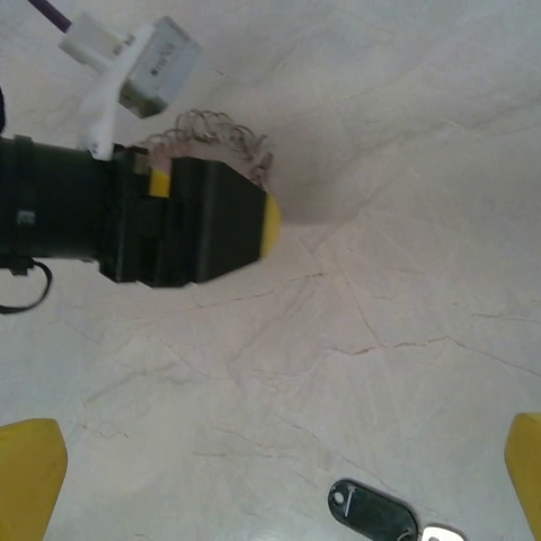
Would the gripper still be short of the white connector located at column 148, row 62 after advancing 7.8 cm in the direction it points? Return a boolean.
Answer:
True
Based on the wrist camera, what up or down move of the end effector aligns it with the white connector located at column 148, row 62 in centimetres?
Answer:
You need 6.9 cm up.
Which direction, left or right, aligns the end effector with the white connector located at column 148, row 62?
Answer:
Left.
